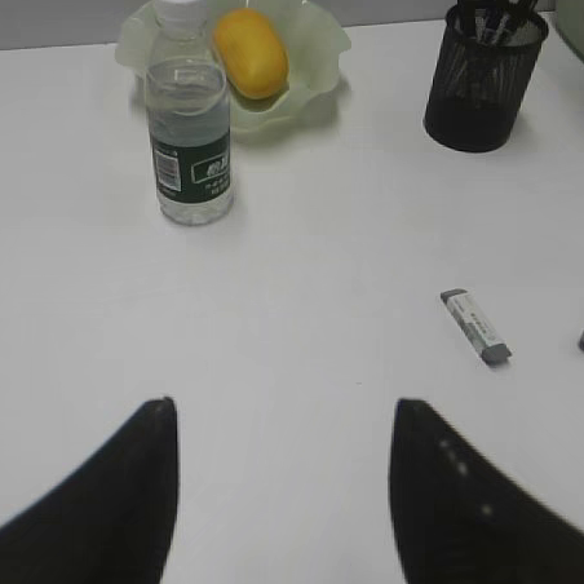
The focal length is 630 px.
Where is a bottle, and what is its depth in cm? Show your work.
Pixel: (186, 87)
Opposite edges: (146, 108), (228, 101)
Span in pixels = √((228 − 146)² + (108 − 101)²) = 82 px
Actual span ≈ 5.5 cm
Distance = focal length × actual span ÷ span in pixels = 630 × 5.5 ÷ 82 = 42.3 cm
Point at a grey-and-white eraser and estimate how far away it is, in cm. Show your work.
Pixel: (459, 302)
Opposite edges: (451, 291), (501, 362)
Span in pixels = √((501 − 451)² + (362 − 291)²) = 87 px
Actual span ≈ 5.9 cm
Distance = focal length × actual span ÷ span in pixels = 630 × 5.9 ÷ 87 = 42.7 cm
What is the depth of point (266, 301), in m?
0.440
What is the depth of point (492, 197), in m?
0.521
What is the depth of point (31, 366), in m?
0.400
